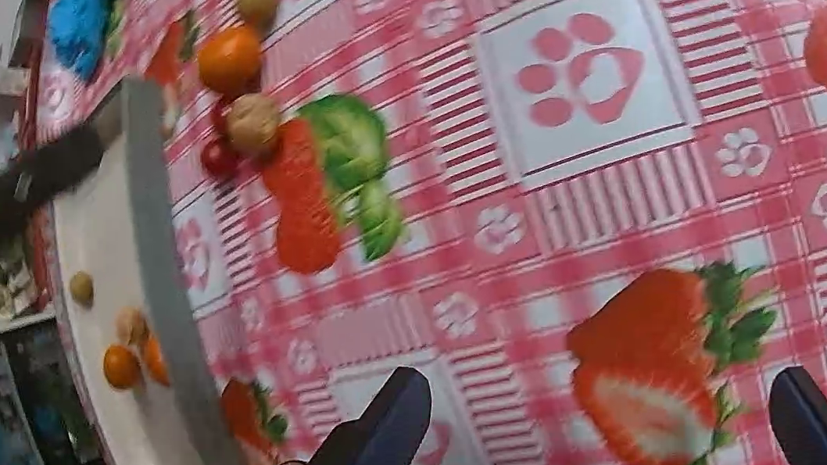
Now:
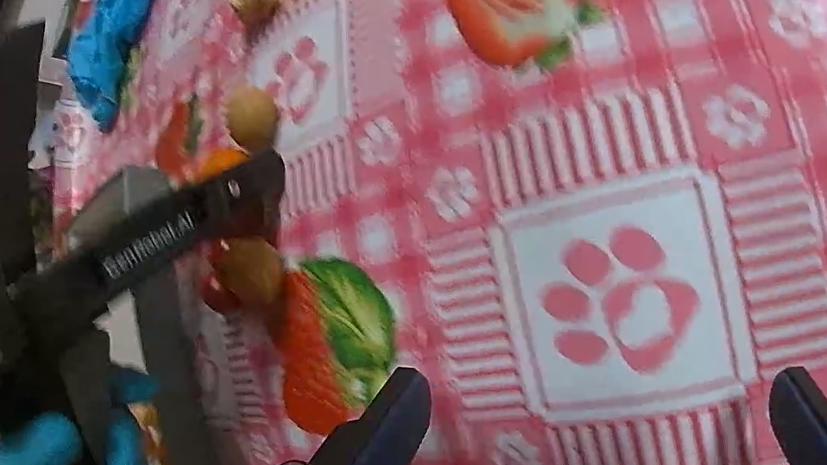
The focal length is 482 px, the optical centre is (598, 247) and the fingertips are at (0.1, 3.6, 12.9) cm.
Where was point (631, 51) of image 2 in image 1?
out of view
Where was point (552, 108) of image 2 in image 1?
out of view
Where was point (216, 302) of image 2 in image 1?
[214, 167]
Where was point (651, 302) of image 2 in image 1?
[606, 65]
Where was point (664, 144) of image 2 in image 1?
out of view
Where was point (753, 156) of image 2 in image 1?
out of view
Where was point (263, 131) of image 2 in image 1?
[267, 10]
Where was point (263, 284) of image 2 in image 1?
[262, 131]
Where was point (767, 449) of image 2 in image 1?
[723, 190]
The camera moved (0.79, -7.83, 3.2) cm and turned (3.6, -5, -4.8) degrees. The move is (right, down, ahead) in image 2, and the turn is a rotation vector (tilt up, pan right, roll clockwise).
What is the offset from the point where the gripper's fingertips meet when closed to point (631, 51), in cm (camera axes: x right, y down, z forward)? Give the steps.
In image 1: out of view, so can't triangulate
Depth ≈ 15.7 cm
Right of the camera ≈ 1.2 cm
Down from the camera ≈ -6.8 cm
From the fingertips = (right, down, depth) − fingertips = (1.2, -6.8, 15.7) − (0.1, 3.6, 12.9) = (1.1, -10.4, 2.8) cm
Would closing now pinch that exact spot? no
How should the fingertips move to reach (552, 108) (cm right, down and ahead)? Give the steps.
In image 1: out of view, so can't triangulate
Depth ≈ 16.4 cm
Right of the camera ≈ -1.6 cm
Down from the camera ≈ -4.9 cm
From the fingertips = (right, down, depth) − fingertips = (-1.6, -4.9, 16.4) − (0.1, 3.6, 12.9) = (-1.7, -8.5, 3.5) cm
Would closing now pinch that exact spot? no
